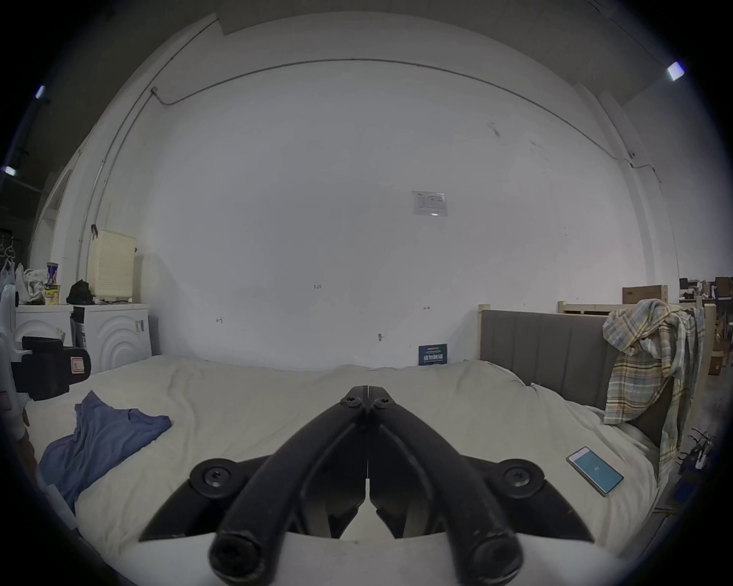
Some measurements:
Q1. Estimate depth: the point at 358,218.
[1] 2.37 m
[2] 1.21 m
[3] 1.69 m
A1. [2]

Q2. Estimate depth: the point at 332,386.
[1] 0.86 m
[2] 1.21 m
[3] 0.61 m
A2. [1]

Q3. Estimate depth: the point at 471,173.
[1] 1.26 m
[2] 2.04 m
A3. [1]

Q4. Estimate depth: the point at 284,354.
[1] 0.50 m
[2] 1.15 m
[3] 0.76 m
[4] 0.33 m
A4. [2]

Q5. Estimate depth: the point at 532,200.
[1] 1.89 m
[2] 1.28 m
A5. [2]

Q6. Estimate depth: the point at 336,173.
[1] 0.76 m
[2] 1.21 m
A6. [2]

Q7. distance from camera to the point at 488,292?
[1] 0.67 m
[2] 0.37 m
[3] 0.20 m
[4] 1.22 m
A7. [4]

